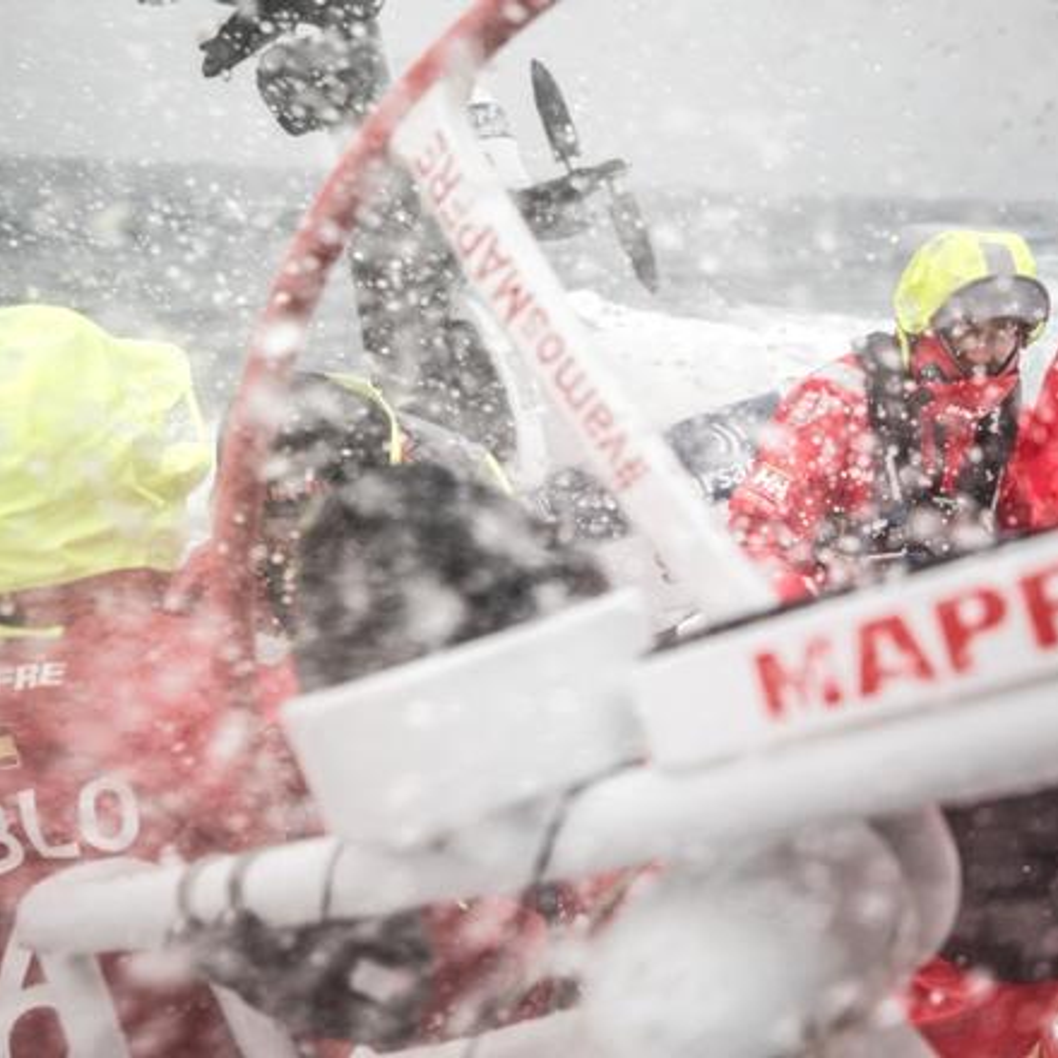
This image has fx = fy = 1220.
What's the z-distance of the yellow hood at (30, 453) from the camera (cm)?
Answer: 106.0 cm.
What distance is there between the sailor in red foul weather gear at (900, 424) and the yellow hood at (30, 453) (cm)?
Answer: 144.0 cm.
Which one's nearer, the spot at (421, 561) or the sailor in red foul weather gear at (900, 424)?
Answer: The spot at (421, 561).
